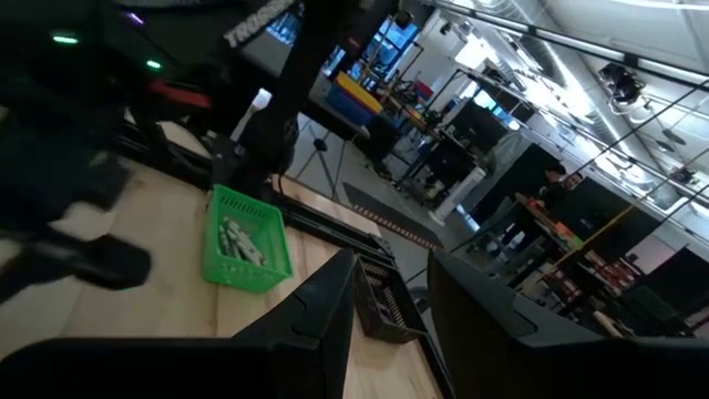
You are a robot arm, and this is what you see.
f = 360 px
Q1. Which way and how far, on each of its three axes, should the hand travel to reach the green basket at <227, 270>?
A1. 175 mm to the left, then 184 mm down, then 294 mm forward

